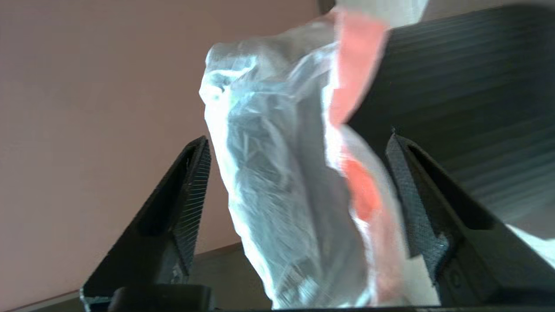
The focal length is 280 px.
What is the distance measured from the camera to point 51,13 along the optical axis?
0.608 m

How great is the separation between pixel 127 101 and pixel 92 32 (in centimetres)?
16.2

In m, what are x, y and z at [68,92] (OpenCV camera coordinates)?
(-0.481, -0.147, 0.647)

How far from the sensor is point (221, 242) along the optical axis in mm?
793

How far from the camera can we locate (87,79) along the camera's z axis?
647mm

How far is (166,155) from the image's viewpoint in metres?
0.711

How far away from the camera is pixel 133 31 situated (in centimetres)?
63.6

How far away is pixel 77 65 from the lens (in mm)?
637

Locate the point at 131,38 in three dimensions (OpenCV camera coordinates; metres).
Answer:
(-0.331, -0.266, 0.639)

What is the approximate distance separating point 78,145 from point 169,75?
0.276m

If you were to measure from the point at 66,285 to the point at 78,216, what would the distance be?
0.208 meters

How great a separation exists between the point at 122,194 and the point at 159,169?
0.115 metres

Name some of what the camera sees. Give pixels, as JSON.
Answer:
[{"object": "full trash bag", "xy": [269, 174]}, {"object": "ribbed bin wall", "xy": [458, 86]}]

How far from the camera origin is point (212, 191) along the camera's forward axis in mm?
760

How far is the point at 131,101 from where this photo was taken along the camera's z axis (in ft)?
2.199
